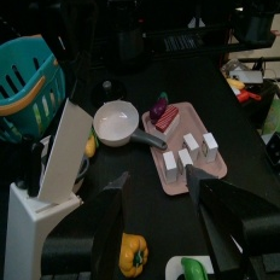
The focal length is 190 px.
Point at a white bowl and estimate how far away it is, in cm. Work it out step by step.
Pixel: (118, 123)
Opposite edges: (116, 100), (116, 146)
Apparent size = 146 − 100 = 46 px
Real size ≈ 12.3 cm
Distance = focal length × real size ÷ apparent size = 190 × 12.3 ÷ 46 = 50.8 cm
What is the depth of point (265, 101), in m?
0.915
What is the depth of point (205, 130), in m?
0.492
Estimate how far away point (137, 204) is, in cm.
39.1
